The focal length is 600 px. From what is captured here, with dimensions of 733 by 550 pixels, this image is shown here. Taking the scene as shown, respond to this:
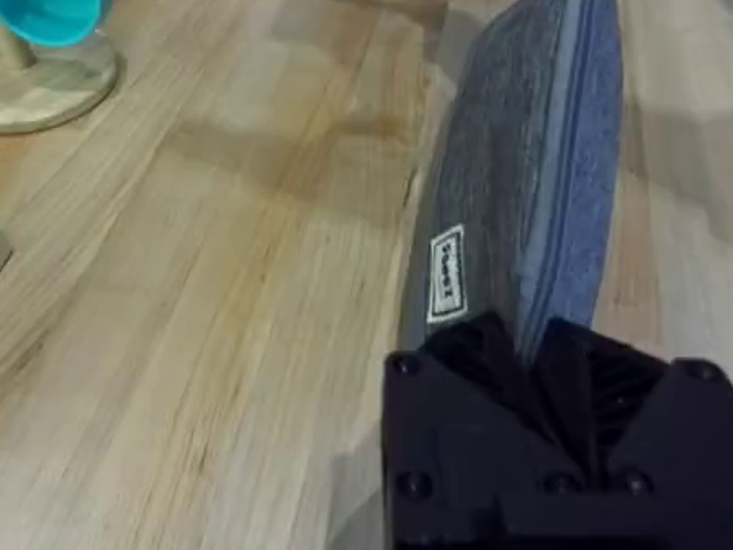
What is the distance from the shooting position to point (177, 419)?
240mm

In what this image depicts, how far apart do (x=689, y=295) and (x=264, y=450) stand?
0.736 feet

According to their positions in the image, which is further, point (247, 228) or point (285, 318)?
point (247, 228)

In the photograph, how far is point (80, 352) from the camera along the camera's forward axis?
253 millimetres

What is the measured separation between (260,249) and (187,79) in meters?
0.136

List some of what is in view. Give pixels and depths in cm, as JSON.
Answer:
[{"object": "teal cup", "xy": [46, 9], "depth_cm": 30.7}, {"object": "round wooden stand", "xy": [17, 84], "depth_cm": 33.1}]

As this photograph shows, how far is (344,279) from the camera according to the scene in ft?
0.943

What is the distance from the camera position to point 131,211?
29.9cm

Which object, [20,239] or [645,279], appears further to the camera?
[645,279]

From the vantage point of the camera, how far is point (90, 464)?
0.227 meters

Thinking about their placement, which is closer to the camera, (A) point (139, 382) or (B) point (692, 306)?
(A) point (139, 382)

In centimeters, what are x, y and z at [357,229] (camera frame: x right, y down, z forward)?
(-0.5, -2.3, 30.6)

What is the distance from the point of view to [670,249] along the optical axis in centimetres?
32.0

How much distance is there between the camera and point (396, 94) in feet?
1.218

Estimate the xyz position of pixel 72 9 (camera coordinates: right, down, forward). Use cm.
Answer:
(-14.8, -13.4, 30.4)

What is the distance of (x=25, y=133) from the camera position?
1.056 ft

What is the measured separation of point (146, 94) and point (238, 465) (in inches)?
8.97

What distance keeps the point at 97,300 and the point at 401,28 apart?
0.895 feet
